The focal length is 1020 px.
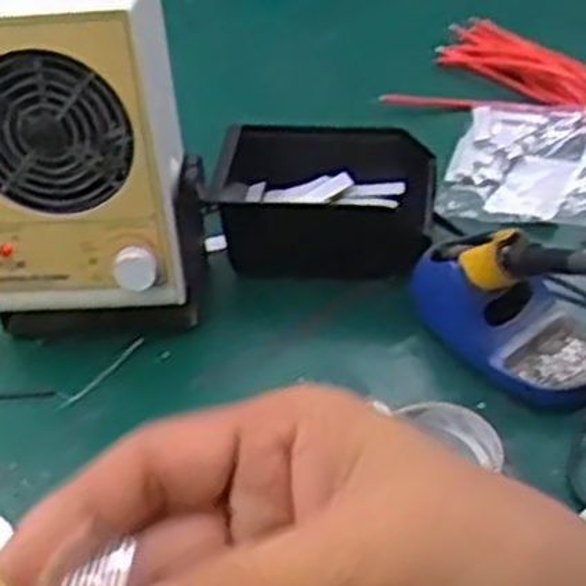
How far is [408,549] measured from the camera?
212 mm

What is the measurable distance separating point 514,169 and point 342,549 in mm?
673

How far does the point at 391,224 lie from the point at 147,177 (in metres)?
0.20

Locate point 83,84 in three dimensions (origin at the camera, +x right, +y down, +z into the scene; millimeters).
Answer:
(-131, -129, 644)

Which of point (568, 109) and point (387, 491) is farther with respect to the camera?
point (568, 109)

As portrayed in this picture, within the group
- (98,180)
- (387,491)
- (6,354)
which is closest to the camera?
(387,491)

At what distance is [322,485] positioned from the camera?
23.8 centimetres

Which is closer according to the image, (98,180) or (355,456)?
(355,456)

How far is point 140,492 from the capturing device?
9.41 inches

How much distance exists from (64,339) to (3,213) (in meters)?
0.12

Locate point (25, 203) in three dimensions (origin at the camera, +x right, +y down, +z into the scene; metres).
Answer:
(-0.179, -0.059, 0.688)

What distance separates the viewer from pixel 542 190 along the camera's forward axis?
81.4 cm

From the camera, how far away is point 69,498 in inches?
9.06

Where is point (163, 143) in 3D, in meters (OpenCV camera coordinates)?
(-0.089, -0.103, 0.708)

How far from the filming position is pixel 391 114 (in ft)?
3.02

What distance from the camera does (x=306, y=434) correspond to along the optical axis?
0.794 ft

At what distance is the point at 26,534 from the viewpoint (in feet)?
0.74

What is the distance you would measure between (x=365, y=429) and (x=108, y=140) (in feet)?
1.52

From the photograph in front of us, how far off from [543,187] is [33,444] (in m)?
0.44

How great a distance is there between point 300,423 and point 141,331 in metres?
0.53

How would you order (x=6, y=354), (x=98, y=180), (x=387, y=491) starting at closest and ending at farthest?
(x=387, y=491) < (x=98, y=180) < (x=6, y=354)

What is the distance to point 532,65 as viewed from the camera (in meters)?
0.94
